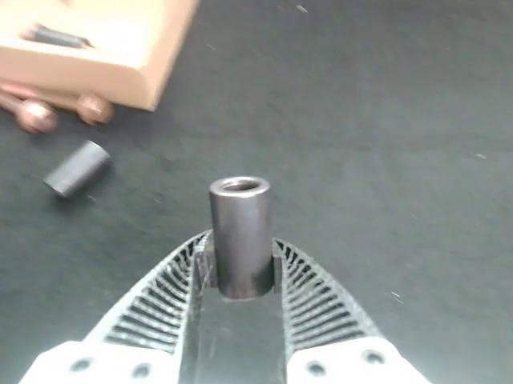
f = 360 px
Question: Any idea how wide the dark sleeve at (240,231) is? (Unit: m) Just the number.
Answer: 0.018

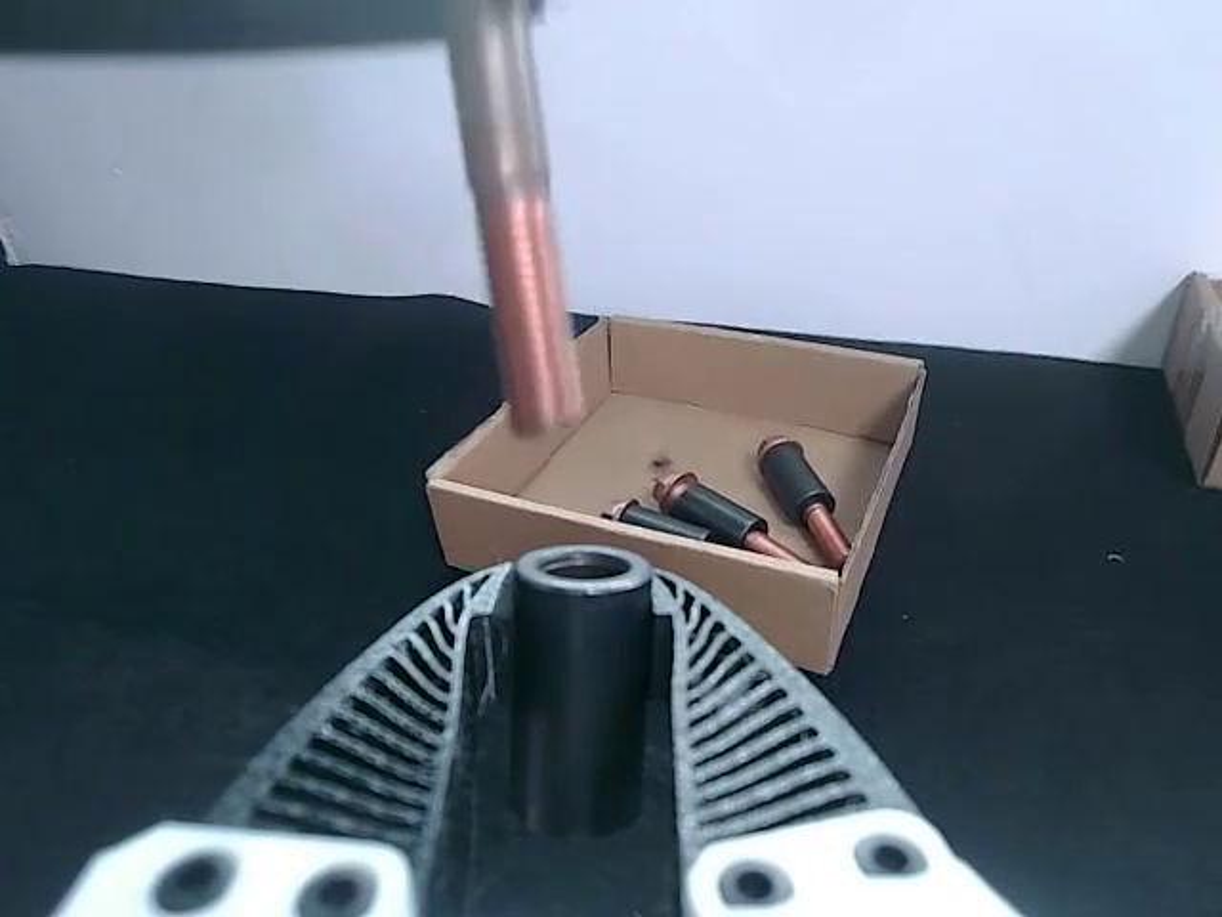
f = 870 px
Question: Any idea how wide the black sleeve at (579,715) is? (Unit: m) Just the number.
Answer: 0.019

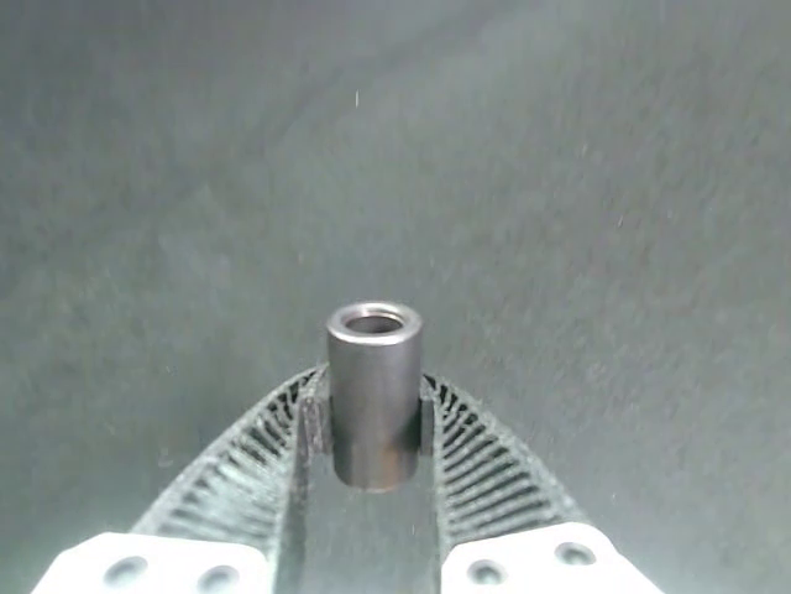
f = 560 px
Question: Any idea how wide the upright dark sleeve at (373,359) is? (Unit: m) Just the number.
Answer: 0.018

